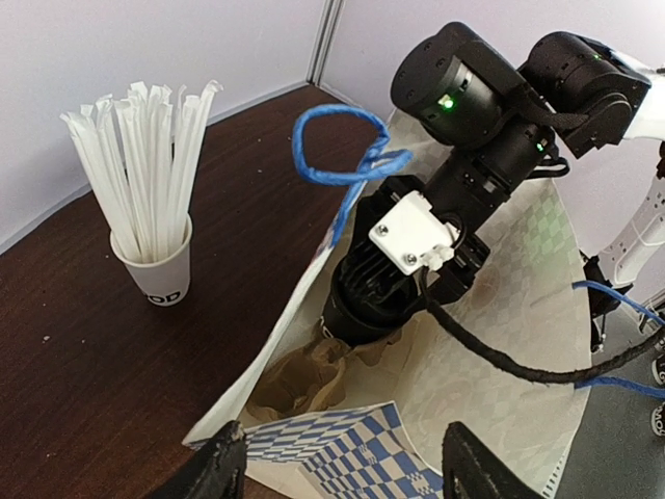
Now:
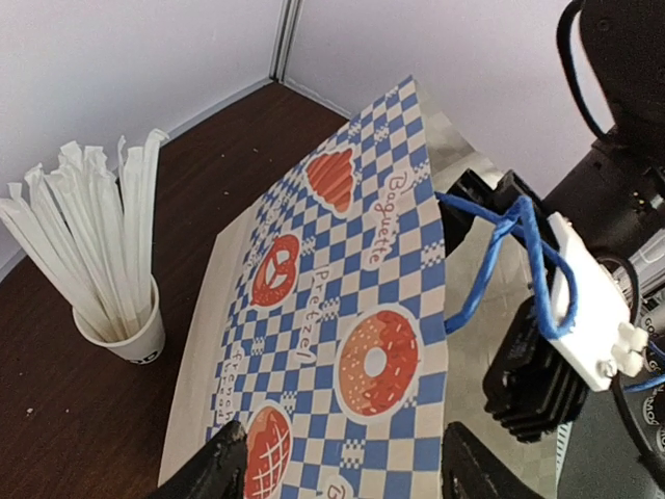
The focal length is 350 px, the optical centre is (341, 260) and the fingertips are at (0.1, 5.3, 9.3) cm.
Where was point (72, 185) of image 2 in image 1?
[135, 114]
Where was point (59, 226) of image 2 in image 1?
[116, 149]
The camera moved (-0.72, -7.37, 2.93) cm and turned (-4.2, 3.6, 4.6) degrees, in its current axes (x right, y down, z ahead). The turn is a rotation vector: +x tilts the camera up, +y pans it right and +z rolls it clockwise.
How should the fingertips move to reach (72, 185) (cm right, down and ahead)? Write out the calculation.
Same point in image 1: (135, 114)
Lens distortion: too large to triangulate
Estimated depth ≈ 19.7 cm
Right of the camera ≈ -19.4 cm
Down from the camera ≈ -5.4 cm
From the fingertips = (right, down, depth) − fingertips = (-19.4, -5.4, 19.7) − (0.1, 5.3, 9.3) = (-19.5, -10.7, 10.4) cm
Would closing now pinch that exact spot? no
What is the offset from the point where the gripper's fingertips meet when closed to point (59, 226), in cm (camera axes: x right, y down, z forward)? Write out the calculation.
Same point in image 1: (116, 149)
Lens distortion: too large to triangulate
Estimated depth ≈ 21.0 cm
Right of the camera ≈ -21.9 cm
Down from the camera ≈ -2.6 cm
From the fingertips = (right, down, depth) − fingertips = (-21.9, -2.6, 21.0) − (0.1, 5.3, 9.3) = (-22.0, -7.9, 11.7) cm
Would closing now pinch that exact spot? no
